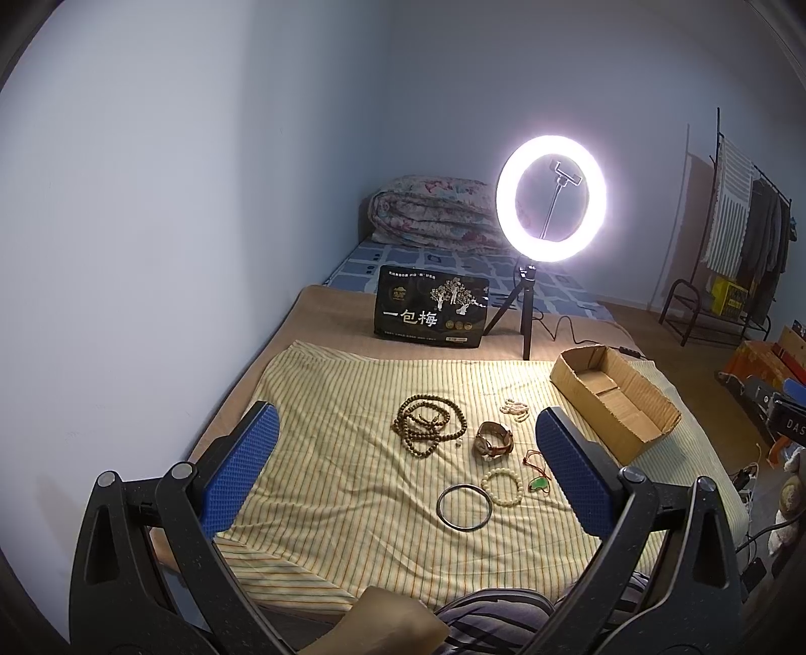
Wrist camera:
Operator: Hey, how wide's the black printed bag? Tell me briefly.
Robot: Something like 0.155 meters.
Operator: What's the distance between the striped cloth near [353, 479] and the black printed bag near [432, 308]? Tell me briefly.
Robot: roughly 0.387 meters
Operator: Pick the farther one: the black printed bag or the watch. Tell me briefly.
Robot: I think the black printed bag.
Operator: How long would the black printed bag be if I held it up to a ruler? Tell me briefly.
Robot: 0.238 meters, roughly.
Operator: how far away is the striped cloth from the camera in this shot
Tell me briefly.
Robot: The striped cloth sits about 0.360 meters away.
